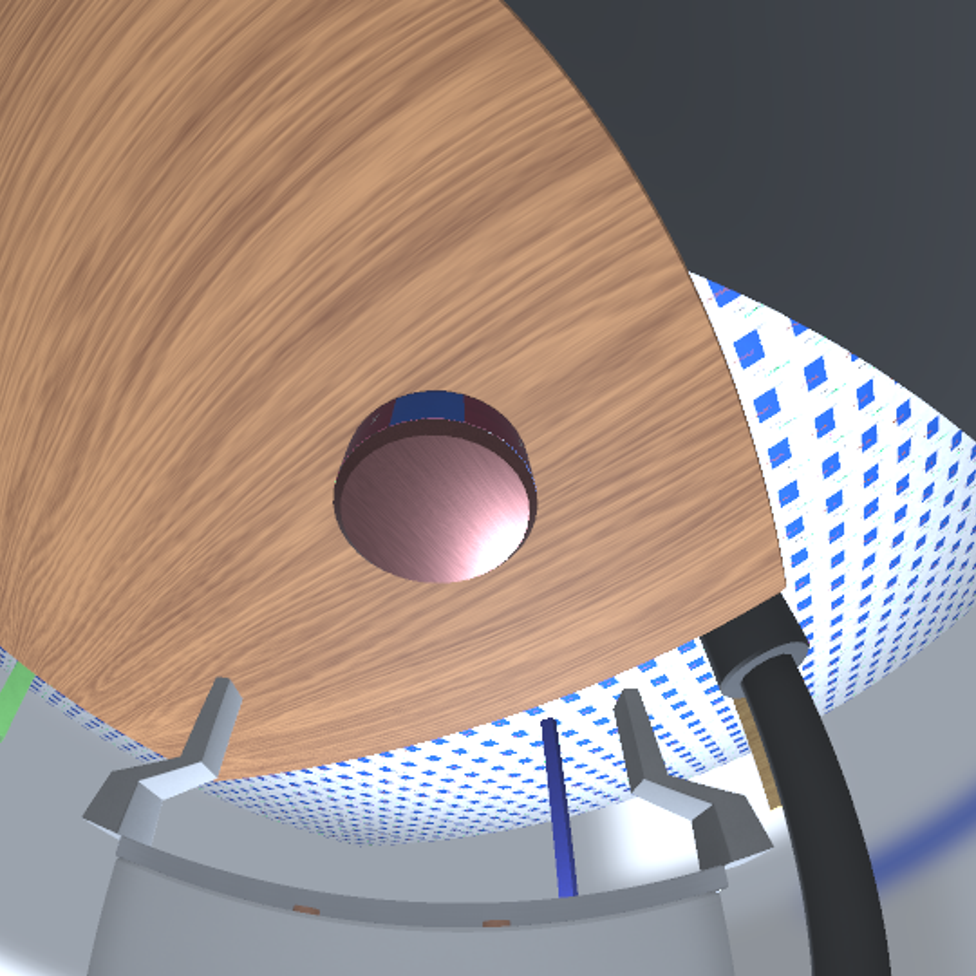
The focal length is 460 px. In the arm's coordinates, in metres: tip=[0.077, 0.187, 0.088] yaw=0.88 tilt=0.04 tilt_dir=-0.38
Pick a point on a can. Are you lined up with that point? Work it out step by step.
Can: pixel (436, 488)
Going straight down, the gripper lands at: (431, 512)
Error right in the image ~ 0.002 m
Error up in the image ~ 0.012 m
Image right, in the arm's axes = (cos(yaw), sin(yaw)) = (cos(0.88), sin(0.88)) = (0.637, 0.771)
Image up, in the arm's axes = (-sin(yaw), cos(yaw)) = (-0.771, 0.637)
Move = error right * image right + error up * image up = 0.002 * (0.637, 0.771) + 0.012 * (-0.771, 0.637) = (-0.008, 0.009) m
Goal = tip + move = (0.077, 0.187) + (-0.008, 0.009) = (0.069, 0.196) m
Distance to move = sqrt((-0.008)**2 + 0.009**2) = 0.012 m
Lined up (within 0.02 m)? 0.012 < 0.02, so yes
